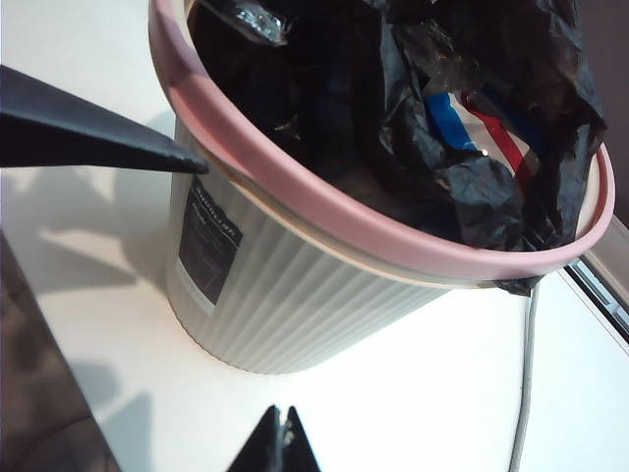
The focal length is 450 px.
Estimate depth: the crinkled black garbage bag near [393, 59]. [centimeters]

14.5 centimeters.

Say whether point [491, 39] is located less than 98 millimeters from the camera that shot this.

No.

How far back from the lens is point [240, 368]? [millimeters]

378 millimeters.

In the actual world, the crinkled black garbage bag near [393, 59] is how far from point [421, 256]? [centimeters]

6.8 centimeters.

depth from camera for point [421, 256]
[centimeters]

16.2 centimeters.

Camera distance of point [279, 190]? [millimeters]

157 millimeters.

